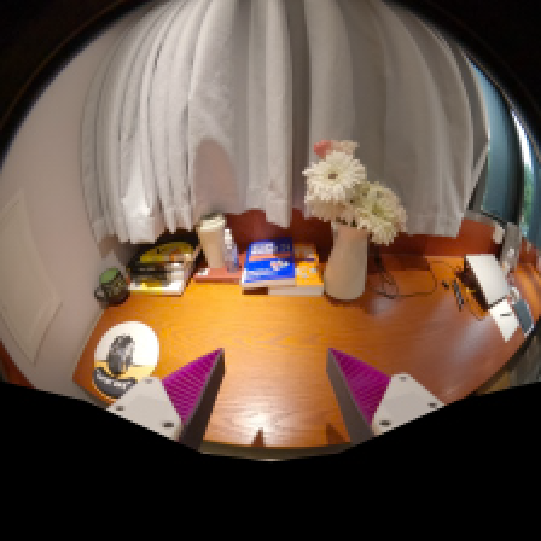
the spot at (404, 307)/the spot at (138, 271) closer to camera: The spot at (404, 307).
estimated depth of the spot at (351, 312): 52.0 cm.
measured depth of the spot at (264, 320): 51.7 cm.
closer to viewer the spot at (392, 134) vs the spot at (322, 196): The spot at (322, 196).
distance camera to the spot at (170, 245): 65.5 cm.
